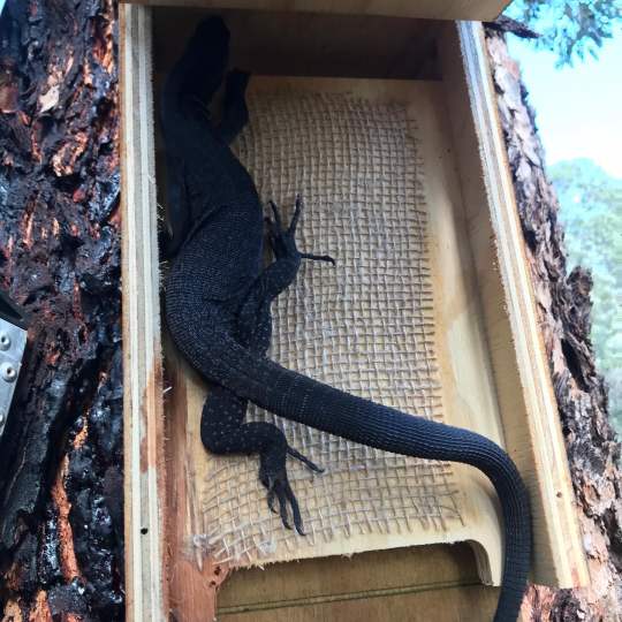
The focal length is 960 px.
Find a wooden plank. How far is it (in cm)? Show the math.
Pixel: (514, 312)
Endpoints: (454, 27), (564, 584)
Span in pixels = sqrt((564 - 454)**2 + (584 - 27)**2) = 568 px
Physical span ~ 40.0 cm
Depth = focal length * physical span / span in pixels = 960 * 40.0 / 568 = 67.6 cm
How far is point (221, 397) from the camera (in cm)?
69.3
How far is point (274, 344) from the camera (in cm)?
74.0
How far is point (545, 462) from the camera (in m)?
0.647
